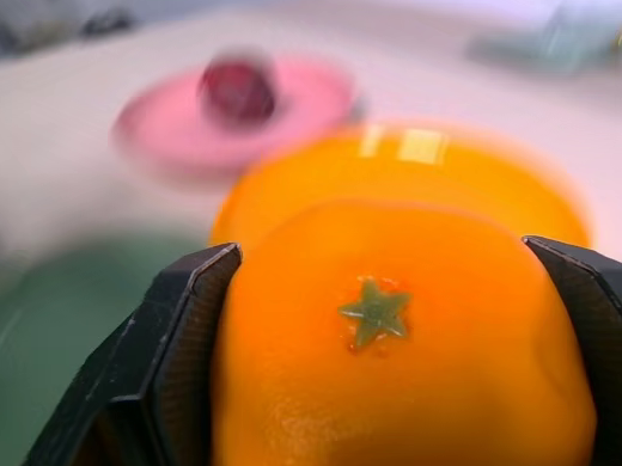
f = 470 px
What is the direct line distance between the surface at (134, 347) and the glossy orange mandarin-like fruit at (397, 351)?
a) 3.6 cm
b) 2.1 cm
a) 3.6 cm

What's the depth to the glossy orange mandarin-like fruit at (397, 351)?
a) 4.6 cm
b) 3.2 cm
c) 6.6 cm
c) 6.6 cm

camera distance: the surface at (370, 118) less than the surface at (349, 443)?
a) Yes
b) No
b) No

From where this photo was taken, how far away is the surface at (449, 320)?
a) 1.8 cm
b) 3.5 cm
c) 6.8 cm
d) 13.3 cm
c) 6.8 cm

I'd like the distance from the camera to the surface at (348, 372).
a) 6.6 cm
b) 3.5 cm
a) 6.6 cm

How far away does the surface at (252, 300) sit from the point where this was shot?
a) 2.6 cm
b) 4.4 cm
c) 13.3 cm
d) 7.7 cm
d) 7.7 cm

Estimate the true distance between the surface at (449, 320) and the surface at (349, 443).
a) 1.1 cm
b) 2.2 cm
b) 2.2 cm

